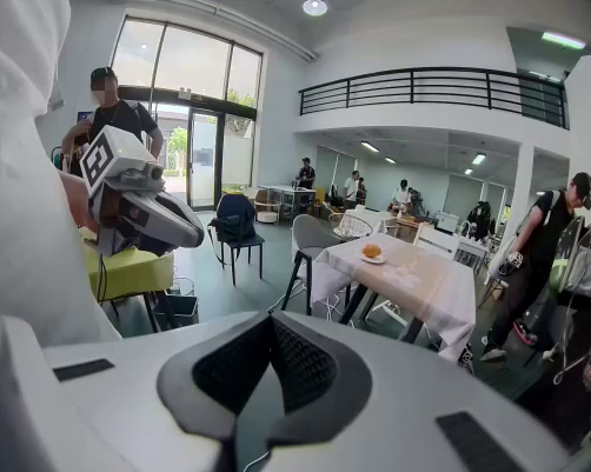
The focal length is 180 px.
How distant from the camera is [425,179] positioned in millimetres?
5550

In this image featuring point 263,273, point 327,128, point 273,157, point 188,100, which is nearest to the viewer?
point 263,273

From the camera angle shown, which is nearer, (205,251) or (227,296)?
(227,296)

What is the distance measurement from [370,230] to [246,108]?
4147mm

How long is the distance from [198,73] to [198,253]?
3.981 meters

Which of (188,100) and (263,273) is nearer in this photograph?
(263,273)

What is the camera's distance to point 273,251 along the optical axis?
2575mm

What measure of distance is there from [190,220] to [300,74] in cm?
632.2

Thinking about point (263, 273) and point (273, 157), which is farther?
point (273, 157)

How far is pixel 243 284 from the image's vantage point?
5.725ft

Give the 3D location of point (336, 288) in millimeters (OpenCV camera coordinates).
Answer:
(259, 335, 1106)

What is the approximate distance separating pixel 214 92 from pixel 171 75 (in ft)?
3.489

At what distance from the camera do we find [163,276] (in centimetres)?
63.7

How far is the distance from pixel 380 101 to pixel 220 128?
3.726 meters

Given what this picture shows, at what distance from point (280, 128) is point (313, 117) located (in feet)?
3.169

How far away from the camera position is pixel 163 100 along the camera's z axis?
2.434 meters

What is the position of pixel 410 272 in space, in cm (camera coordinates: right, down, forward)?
(54.4, 17.5, 77.4)

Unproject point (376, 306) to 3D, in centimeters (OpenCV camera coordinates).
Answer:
(76.8, 66.8, 158.2)

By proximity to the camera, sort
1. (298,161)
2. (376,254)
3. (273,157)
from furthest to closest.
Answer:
(298,161) > (273,157) > (376,254)

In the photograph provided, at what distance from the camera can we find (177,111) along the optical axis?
2796 mm

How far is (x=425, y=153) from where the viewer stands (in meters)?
4.566

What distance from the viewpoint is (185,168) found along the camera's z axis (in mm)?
3397

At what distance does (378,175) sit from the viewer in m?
6.718
